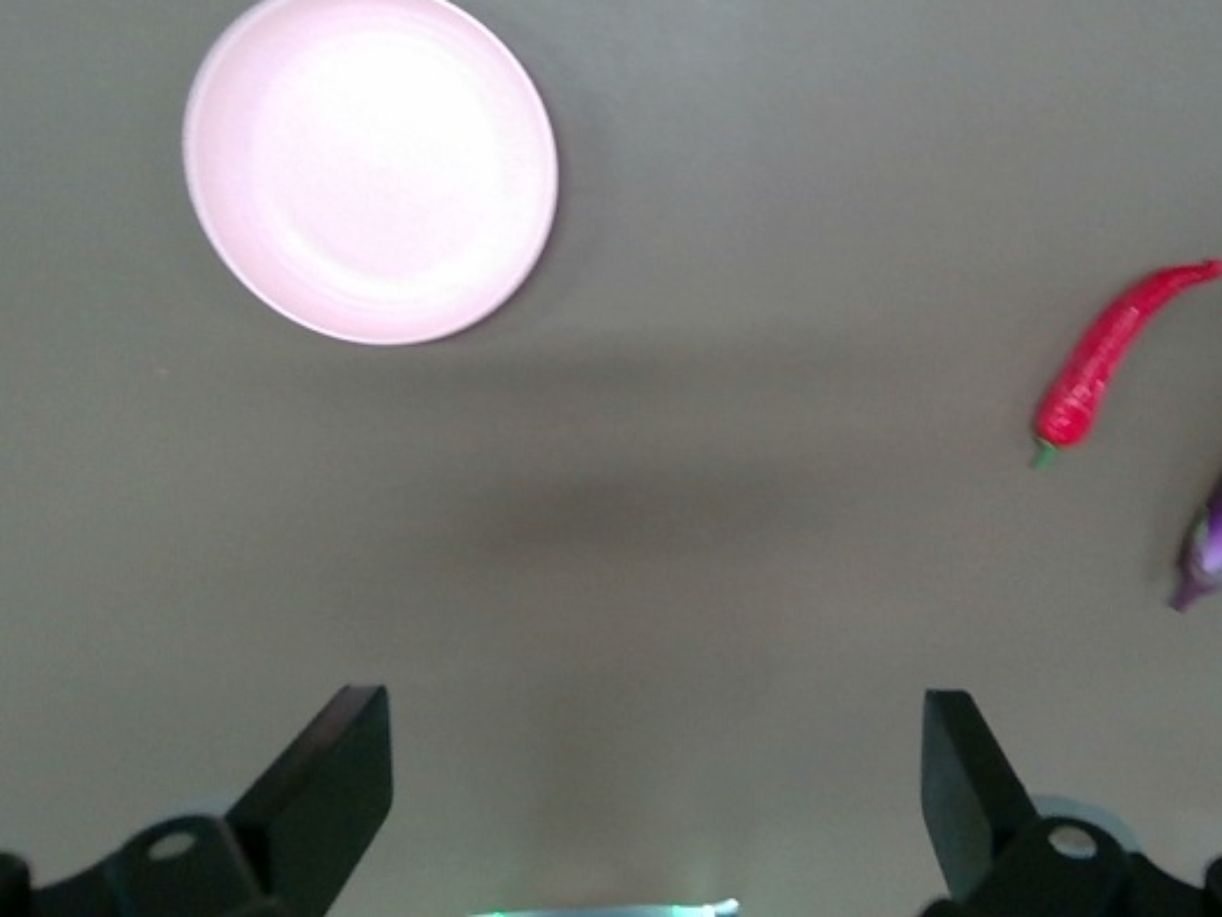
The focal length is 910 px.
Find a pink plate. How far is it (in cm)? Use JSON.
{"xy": [371, 161], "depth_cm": 51.2}
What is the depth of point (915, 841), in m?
0.667
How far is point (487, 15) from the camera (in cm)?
50.8
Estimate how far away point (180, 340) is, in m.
0.532
